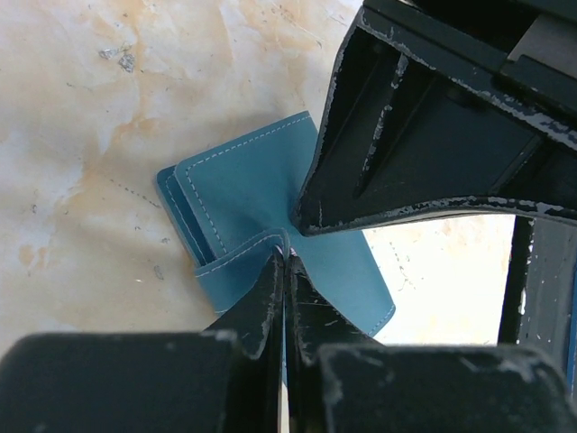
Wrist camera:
Let me know the depth of the point at (451, 167). No need to be exact.
=> Its depth is about 106 millimeters.
More than 200 millimeters between the camera and the point at (108, 162)? (Y/N)
=> N
Let me know whether the point at (379, 124) is farther from the camera than 90 millimeters. (Y/N)
=> Y
What's the z-distance of the point at (142, 322) from the camera? No need to be exact.
=> The point at (142, 322) sits about 149 millimeters away.
What is the depth value of the point at (107, 106)? No need to be exact.
=> Close to 151 millimeters.
